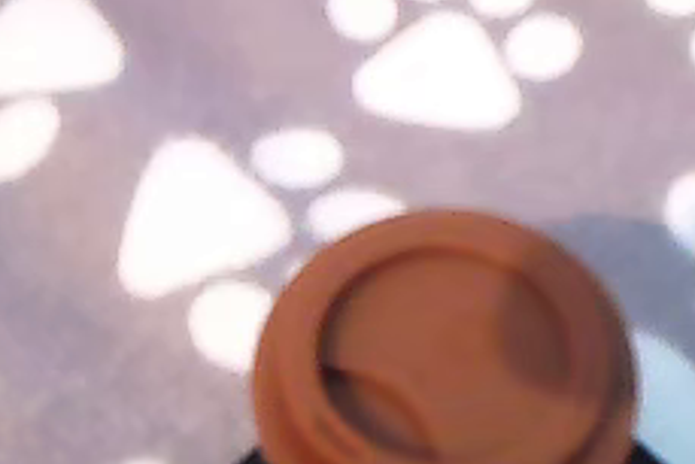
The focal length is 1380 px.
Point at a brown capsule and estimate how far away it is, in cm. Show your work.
Pixel: (441, 377)
Edge pixels: (250, 388), (635, 388)
Size in pixels = 635 - 250 = 385 px
Physical size ~ 2.9 cm
Distance from the camera = focal length * physical size / size in pixels = 1380 * 2.9 / 385 = 10.4 cm
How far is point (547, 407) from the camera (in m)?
0.103
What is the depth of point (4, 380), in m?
0.138
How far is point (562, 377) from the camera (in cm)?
10.4
